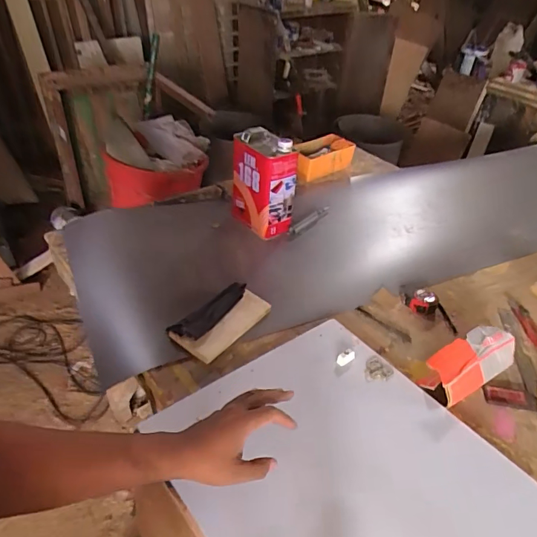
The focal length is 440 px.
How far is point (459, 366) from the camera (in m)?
0.82
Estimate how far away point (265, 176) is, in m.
1.16
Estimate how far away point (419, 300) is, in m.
1.03
